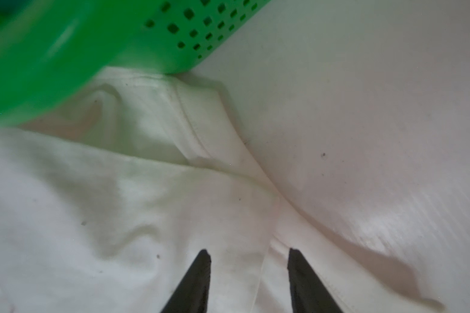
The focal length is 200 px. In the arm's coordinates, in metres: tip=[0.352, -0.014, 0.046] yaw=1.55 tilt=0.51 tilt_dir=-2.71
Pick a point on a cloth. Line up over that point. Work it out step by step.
Cloth: pixel (128, 182)
Spot straight below the gripper: (255, 236)
Gap right in the image ≈ -0.070 m
Gap up in the image ≈ 0.031 m
Image right, in the arm's axes = (cos(yaw), sin(yaw)) = (cos(1.55), sin(1.55)) = (0.021, 1.000)
Image up, in the arm's axes = (-sin(yaw), cos(yaw)) = (-1.000, 0.021)
Move = gap right × image right + gap up × image up = -0.070 × (0.021, 1.000) + 0.031 × (-1.000, 0.021) = (-0.032, -0.069) m
Target = tip + move = (0.352, -0.014) + (-0.032, -0.069) = (0.320, -0.083) m
Length of the move = √((-0.032)² + (-0.069)²) = 0.076 m
Already lined up (within 0.02 m)? 0.076 ≥ 0.02, so no
